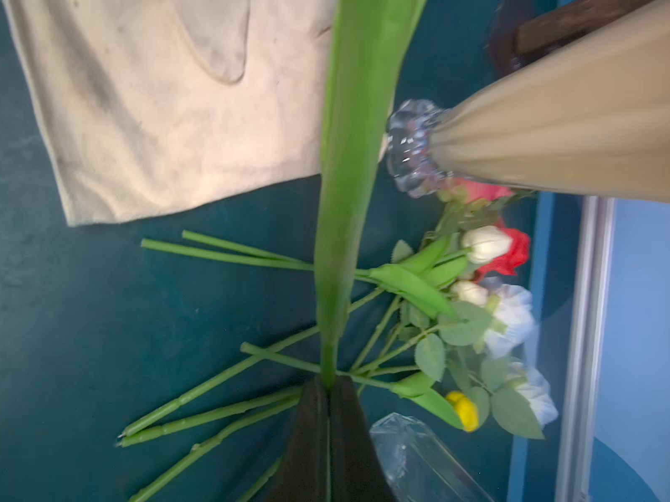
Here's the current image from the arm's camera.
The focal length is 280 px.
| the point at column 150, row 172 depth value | 15.0 centimeters. |
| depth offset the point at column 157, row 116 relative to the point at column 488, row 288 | -20.1 centimeters. |
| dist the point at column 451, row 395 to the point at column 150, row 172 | 37.2 centimeters. |
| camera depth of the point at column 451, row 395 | 35.2 centimeters. |
